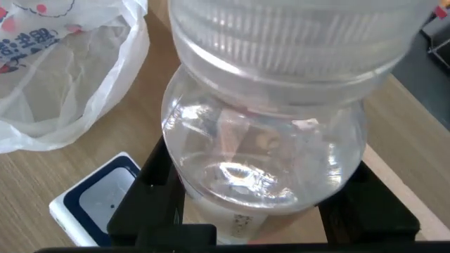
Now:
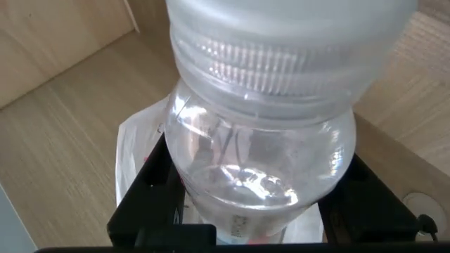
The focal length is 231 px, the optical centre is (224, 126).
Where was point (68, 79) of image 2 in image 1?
out of view
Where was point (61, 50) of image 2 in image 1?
out of view
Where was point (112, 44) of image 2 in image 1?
out of view
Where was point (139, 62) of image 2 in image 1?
out of view
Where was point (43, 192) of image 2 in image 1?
out of view
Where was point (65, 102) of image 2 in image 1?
out of view
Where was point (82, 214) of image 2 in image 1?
out of view
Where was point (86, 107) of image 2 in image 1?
out of view
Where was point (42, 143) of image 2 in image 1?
out of view
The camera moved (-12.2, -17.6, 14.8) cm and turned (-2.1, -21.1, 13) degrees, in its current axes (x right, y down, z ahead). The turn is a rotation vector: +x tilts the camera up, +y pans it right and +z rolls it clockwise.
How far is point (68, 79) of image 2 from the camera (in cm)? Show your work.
In image 1: out of view, so can't triangulate
Depth: about 43.1 cm
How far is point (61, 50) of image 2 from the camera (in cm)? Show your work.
In image 1: out of view, so can't triangulate
Depth: about 41.7 cm
